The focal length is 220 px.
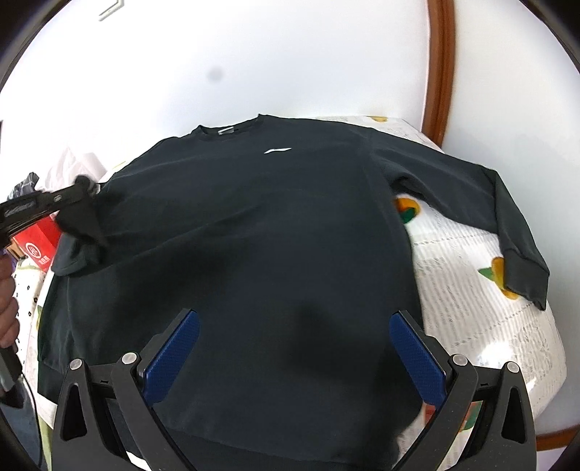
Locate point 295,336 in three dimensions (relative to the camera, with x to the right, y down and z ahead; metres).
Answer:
(0.000, 0.072, 0.166)

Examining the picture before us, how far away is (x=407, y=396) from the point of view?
0.399ft

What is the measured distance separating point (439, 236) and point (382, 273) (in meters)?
0.121

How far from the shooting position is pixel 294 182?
0.964 ft

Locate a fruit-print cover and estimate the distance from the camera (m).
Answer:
(471, 289), 0.184 m

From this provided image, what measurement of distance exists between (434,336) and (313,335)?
0.370 feet

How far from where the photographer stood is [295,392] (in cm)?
13.8

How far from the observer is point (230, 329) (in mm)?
175

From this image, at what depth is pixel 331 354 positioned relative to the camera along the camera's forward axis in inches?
6.02

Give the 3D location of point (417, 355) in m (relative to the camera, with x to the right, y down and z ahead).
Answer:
(0.053, 0.047, 0.077)

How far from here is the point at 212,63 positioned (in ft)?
1.206

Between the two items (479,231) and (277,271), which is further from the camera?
(479,231)

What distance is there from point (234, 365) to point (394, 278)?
0.148 m

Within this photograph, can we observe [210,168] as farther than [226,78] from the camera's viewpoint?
No

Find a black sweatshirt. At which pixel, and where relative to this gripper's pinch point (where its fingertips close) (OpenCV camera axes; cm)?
(276, 225), offset (-2.1, -5.9, 11.4)

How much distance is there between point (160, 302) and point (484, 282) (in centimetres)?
35.7

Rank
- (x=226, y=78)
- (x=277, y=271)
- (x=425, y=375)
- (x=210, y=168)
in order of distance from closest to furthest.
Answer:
(x=425, y=375)
(x=277, y=271)
(x=210, y=168)
(x=226, y=78)

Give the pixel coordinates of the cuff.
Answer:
(71,261)

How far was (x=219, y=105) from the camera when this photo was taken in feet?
1.496

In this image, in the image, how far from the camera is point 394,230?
197 millimetres
